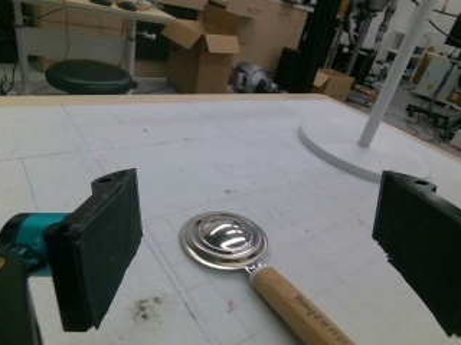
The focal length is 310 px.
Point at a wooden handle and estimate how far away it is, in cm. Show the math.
Pixel: (307, 319)
Edges: (288, 323), (310, 300)
Apparent span = sqrt((310 - 288)^2 + (323 - 300)^2) = 32 px
Real span ≈ 2.0 cm
Distance from the camera = focal length * real span / apparent span = 310 * 2.0 / 32 = 19.4 cm
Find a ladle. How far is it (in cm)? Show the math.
Pixel: (224, 240)
Edges: (192, 217), (332, 322)
Apparent span = sqrt((332 - 192)^2 + (322 - 217)^2) = 175 px
Real span ≈ 13.6 cm
Distance from the camera = focal length * real span / apparent span = 310 * 13.6 / 175 = 24.1 cm
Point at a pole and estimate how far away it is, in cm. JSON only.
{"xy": [406, 45], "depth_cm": 43.3}
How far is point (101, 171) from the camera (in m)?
0.314
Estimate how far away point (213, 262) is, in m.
0.240
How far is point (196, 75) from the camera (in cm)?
235.9
